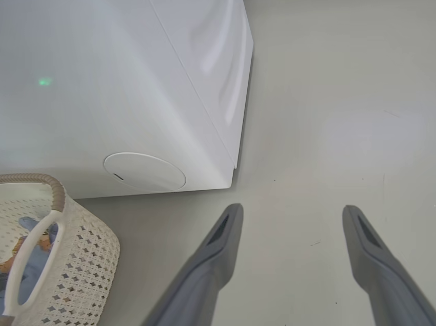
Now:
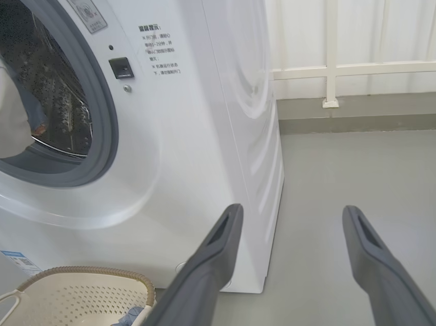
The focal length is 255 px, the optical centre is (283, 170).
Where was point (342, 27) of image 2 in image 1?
out of view
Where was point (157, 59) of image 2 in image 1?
out of view
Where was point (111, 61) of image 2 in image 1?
out of view
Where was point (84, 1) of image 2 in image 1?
out of view
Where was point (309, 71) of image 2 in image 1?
out of view
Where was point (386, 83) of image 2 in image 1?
out of view
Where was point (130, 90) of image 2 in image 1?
out of view
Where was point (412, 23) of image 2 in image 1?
out of view
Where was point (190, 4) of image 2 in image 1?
out of view
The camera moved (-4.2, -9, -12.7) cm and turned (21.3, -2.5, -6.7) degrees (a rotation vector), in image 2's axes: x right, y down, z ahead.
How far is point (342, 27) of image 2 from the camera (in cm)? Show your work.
In image 1: out of view, so can't triangulate
Estimated depth ≈ 98.2 cm
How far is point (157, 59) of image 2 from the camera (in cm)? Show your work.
In image 1: out of view, so can't triangulate
Estimated depth ≈ 24.8 cm
